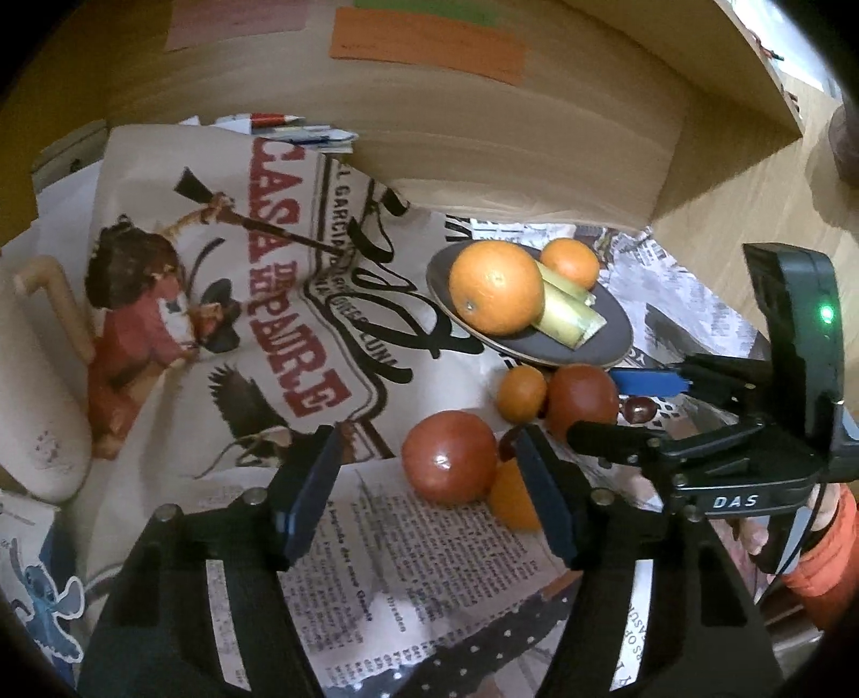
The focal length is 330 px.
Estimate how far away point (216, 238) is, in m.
0.190
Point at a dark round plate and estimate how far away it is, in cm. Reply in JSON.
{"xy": [610, 345], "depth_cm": 25.1}
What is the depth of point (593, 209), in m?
0.423
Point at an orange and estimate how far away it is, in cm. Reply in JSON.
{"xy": [496, 282], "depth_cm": 19.4}
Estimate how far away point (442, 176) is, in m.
0.342
